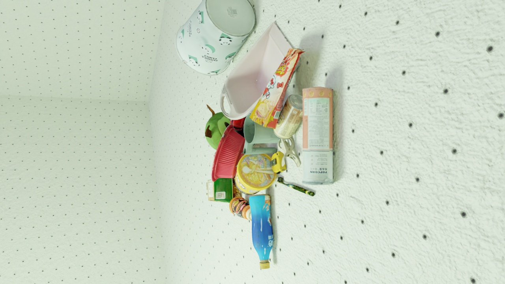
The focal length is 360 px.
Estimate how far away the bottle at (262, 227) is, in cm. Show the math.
Opposite edges: (259, 194), (265, 268)
Actual span across the line of sight ≈ 22.5 cm
Span in the image = sqrt((265 - 259)^2 + (268 - 194)^2) = 74 px
Distance = focal length * actual span / span in the image = 360 * 22.5 / 74 = 109.5 cm
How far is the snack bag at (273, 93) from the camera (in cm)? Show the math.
Opposite edges: (291, 48), (262, 126)
Actual span across the line of sight ≈ 21.0 cm
Span in the image = sqrt((291 - 262)^2 + (126 - 48)^2) = 83 px
Distance = focal length * actual span / span in the image = 360 * 21.0 / 83 = 91.1 cm
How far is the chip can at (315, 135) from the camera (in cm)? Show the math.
Opposite edges: (318, 86), (317, 184)
Actual span across the line of sight ≈ 22.1 cm
Span in the image = sqrt((318 - 317)^2 + (184 - 86)^2) = 98 px
Distance = focal length * actual span / span in the image = 360 * 22.1 / 98 = 81.2 cm
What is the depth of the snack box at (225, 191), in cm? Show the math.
Opposite edges: (207, 193), (240, 193)
Actual span across the line of sight ≈ 12.5 cm
Span in the image = 240 - 207 = 33 px
Distance = focal length * actual span / span in the image = 360 * 12.5 / 33 = 136.4 cm
